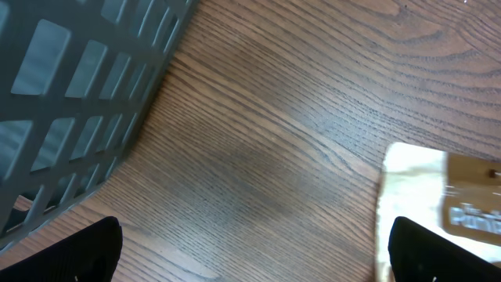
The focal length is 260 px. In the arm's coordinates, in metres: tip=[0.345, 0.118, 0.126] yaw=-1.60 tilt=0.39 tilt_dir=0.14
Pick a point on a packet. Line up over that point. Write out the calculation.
Packet: at (441, 191)
Spot straight below the gripper: (260, 169)
Gap right in the picture ≈ 0.157 m
Gap up in the picture ≈ -0.015 m
Picture right, in the arm's axes = (cos(yaw), sin(yaw)) = (cos(-1.60), sin(-1.60)) = (-0.029, -1.000)
Picture up, in the arm's axes = (-sin(yaw), cos(yaw)) = (1.000, -0.029)
Move = gap right × picture right + gap up × picture up = 0.157 × (-0.029, -1.000) + (-0.015) × (1.000, -0.029) = (-0.020, -0.157) m
Target = tip + move = (0.345, 0.118) + (-0.020, -0.157) = (0.325, -0.039) m
Distance to move = √((-0.020)² + (-0.157)²) = 0.158 m
Already lined up (within 0.02 m)? 0.158 ≥ 0.02, so no
